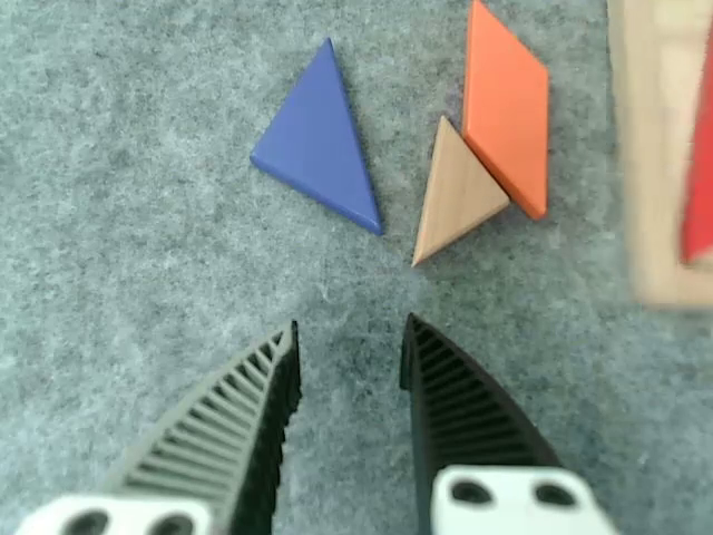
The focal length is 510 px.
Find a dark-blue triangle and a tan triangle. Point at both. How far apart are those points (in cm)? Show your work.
Dark-blue triangle: pixel (318, 138), depth ≈ 15.3 cm
Tan triangle: pixel (456, 195), depth ≈ 14.4 cm
Gap across the image ≈ 4.4 cm
Depth gap = 15.3 - 14.4 = 0.9 cm
Distance = √(gap across the image² + depth gap²) = √(4.4² + 0.9²) = 4.5 cm
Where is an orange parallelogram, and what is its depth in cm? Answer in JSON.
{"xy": [507, 106], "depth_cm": 15.3}
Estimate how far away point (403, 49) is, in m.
0.166
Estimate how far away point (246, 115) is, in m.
0.161
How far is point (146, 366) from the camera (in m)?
0.149
